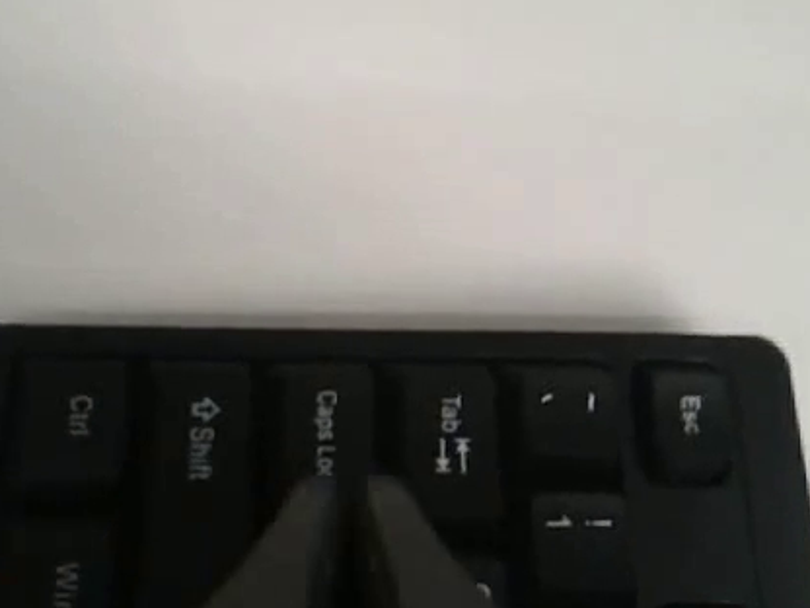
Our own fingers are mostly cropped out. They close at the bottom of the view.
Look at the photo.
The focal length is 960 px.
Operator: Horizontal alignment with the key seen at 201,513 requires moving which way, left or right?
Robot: Left.
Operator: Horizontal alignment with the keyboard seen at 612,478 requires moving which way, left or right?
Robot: Right.
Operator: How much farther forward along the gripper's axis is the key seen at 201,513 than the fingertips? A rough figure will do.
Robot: 22 mm.
